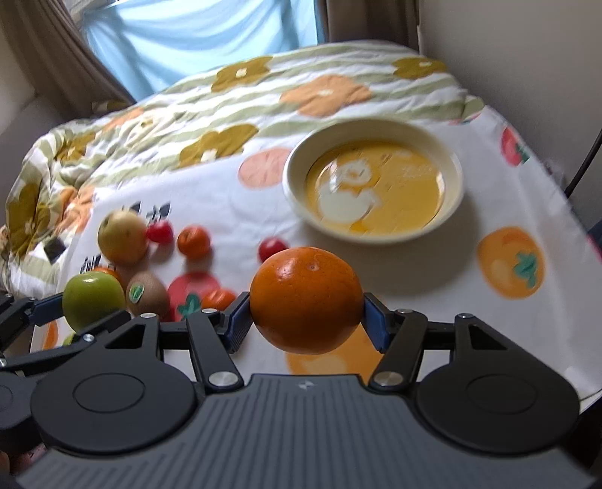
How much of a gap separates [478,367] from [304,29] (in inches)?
67.13

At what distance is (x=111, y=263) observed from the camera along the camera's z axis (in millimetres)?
295

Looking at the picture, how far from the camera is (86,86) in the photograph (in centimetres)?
116.3

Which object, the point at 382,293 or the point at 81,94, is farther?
the point at 81,94

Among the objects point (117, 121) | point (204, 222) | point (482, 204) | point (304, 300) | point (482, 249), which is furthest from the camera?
point (117, 121)

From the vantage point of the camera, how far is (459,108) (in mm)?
661

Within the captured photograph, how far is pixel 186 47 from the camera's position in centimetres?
124.2

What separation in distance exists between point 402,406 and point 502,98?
1.10m

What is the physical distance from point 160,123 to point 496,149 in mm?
1079

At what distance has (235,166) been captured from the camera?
0.39m

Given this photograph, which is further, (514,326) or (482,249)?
(482,249)

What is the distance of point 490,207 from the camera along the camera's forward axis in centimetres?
27.5

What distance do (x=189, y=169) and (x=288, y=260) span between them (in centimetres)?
35.5

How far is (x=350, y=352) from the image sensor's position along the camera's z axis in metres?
0.22

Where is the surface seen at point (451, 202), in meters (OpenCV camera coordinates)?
(0.149, -0.029, 0.257)

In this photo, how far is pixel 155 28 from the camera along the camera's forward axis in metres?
1.09

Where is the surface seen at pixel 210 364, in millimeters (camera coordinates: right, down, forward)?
(-24, 34, 64)

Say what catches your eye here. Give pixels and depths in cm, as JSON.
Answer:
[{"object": "cream bowl", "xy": [456, 187], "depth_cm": 26.3}, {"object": "fruit-print cloth", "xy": [211, 196], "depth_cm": 36.2}, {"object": "yellow-green pear", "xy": [122, 236], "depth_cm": 28.4}, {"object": "small tangerine", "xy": [193, 242], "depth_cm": 28.9}, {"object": "kiwi", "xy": [147, 293], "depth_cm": 24.5}]
